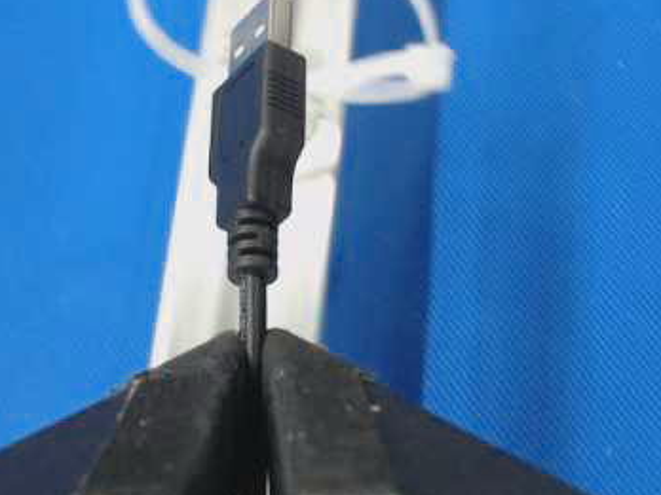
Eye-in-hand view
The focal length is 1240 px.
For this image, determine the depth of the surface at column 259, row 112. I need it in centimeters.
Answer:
14.8cm
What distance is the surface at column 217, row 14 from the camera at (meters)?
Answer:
0.247m
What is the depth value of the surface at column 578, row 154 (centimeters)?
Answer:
27.9cm
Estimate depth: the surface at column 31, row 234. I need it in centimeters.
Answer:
25.8cm
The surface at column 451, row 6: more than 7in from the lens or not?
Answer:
yes
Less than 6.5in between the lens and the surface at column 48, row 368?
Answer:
no
